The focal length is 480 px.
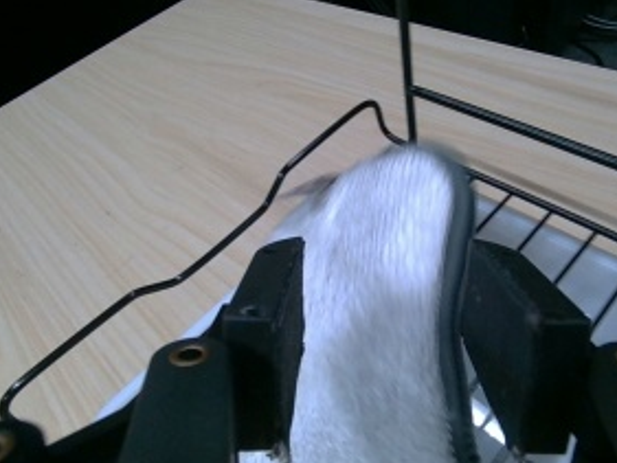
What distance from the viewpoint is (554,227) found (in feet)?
0.67

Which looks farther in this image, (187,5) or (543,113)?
(187,5)

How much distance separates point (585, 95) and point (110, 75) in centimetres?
36.5

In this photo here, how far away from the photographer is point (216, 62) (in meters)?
0.39

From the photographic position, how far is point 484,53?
307 millimetres

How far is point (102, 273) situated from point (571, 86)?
28.4 centimetres

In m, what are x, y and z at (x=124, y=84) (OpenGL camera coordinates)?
(-0.150, 0.121, -0.403)

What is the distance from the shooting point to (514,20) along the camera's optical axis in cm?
107.9

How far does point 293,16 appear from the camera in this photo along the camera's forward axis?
0.41m

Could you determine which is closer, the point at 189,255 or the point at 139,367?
the point at 139,367

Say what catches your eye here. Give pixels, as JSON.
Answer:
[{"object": "slipper", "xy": [389, 308]}]

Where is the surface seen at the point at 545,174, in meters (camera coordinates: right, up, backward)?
(0.118, 0.028, -0.231)

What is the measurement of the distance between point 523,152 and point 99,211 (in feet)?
0.82

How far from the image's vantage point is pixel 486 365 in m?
0.08

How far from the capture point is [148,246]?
27.1 cm

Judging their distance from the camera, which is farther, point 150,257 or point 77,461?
point 150,257

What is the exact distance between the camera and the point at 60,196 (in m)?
0.32

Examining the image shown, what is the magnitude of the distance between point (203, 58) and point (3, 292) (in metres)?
0.23
